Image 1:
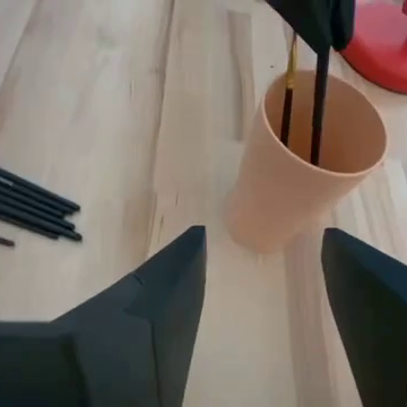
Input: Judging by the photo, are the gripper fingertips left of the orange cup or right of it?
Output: left
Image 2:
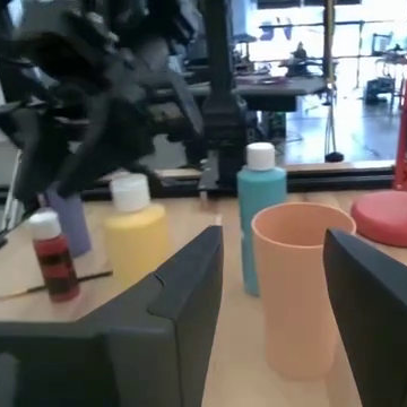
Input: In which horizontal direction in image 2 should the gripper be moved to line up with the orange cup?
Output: right
